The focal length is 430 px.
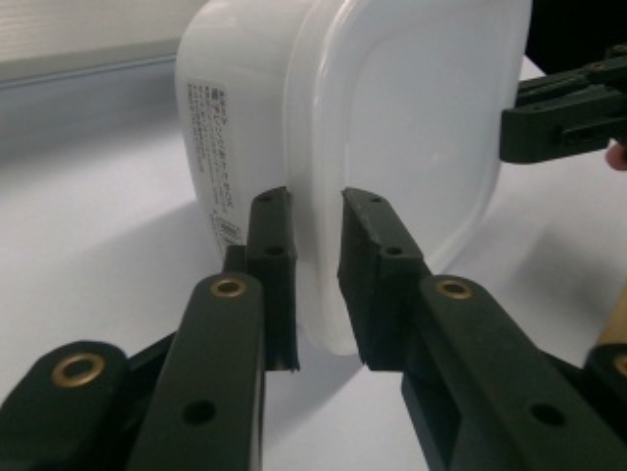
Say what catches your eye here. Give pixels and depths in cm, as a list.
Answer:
- container (402,118): 14.7 cm

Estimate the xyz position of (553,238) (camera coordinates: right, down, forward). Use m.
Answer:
(0.162, 0.002, 0.297)

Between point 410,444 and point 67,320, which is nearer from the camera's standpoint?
point 67,320

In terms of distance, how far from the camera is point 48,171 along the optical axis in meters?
0.163

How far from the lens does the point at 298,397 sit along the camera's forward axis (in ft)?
0.530

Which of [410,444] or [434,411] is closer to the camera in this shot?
[434,411]

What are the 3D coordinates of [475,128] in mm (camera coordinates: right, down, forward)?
(66, -44, 179)

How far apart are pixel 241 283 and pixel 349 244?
3.3cm

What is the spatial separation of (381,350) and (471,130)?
123mm

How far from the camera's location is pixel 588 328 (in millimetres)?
263

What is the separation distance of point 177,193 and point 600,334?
259mm

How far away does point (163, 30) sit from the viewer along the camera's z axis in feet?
0.701

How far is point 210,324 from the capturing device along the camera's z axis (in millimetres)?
65

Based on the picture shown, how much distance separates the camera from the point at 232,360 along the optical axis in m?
0.058

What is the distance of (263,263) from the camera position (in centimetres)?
8.1

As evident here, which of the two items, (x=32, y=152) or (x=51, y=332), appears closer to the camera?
(x=51, y=332)

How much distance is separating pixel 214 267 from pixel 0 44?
0.420 feet

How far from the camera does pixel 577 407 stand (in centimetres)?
5.3
